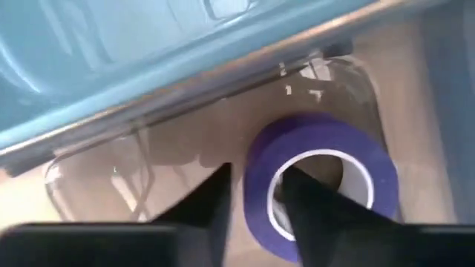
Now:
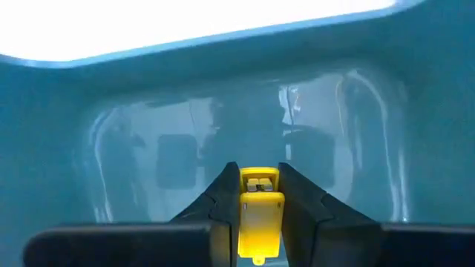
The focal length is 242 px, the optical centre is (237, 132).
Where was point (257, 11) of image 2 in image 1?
out of view
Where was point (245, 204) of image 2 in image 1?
moved
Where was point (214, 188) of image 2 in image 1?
on the gripper
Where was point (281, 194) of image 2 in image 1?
on the gripper
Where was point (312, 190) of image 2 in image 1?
on the gripper
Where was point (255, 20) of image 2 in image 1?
out of view
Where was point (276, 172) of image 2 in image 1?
on the gripper
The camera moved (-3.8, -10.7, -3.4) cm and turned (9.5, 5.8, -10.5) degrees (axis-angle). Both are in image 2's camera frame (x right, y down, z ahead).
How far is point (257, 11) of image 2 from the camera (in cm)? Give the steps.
Same point in image 1: out of view, so can't triangulate
Depth by eye ≈ 13.4 cm
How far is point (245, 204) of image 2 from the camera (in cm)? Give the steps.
Same point in image 1: it moved, so can't triangulate
Depth by eye ≈ 8.0 cm
